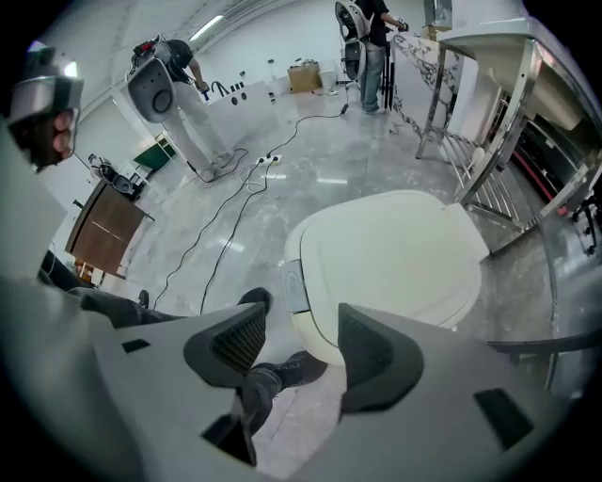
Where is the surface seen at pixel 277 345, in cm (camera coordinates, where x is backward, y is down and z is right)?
(-48.5, 43.1, -9.9)

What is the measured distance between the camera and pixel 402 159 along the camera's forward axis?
2.626 ft

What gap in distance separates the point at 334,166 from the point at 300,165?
9.44 inches

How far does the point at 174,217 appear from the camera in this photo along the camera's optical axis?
3.337 feet

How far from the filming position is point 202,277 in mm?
669

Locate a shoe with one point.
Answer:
[282, 369]

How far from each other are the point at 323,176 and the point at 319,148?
370mm

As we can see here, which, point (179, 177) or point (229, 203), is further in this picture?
point (179, 177)

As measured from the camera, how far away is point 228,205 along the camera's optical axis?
2.945ft

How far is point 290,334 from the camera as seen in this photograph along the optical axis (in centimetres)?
49.3

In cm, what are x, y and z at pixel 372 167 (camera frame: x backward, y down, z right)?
(-81.1, -44.8, 44.4)

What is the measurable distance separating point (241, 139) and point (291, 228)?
5.278 ft

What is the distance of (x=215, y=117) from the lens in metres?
1.13

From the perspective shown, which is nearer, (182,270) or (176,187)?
(182,270)

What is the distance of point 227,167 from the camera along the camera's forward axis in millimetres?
1201

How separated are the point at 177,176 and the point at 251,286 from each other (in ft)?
6.97

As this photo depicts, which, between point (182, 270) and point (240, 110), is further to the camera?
point (240, 110)

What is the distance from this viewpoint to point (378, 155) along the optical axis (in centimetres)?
85.5
